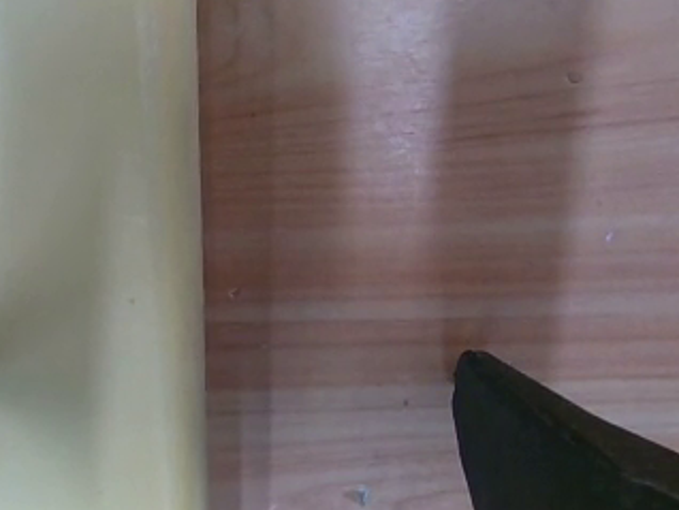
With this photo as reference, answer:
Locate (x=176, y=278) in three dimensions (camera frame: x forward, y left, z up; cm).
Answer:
(14.1, 2.8, -0.4)

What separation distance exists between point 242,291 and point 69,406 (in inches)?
1.56

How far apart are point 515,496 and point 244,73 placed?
2.96 inches

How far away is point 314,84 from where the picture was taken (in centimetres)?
13.2

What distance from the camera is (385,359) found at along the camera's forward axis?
0.500 feet

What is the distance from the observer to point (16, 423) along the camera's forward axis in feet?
0.493

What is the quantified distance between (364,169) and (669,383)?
70mm

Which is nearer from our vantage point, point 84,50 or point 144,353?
point 84,50

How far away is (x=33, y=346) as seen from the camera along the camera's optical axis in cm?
14.4

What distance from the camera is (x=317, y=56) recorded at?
131mm

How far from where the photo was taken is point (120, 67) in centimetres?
12.7

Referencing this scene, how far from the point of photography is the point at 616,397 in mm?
158

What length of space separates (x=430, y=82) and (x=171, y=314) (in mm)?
58

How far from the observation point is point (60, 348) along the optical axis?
0.145m

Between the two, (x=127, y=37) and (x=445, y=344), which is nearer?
(x=127, y=37)

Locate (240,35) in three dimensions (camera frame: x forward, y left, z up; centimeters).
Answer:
(12.9, 1.6, 3.4)

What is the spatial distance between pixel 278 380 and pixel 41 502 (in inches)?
2.12

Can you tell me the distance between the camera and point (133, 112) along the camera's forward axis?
13.0cm

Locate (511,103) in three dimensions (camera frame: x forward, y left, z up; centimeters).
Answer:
(13.6, -2.7, 2.4)

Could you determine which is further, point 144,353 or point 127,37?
point 144,353
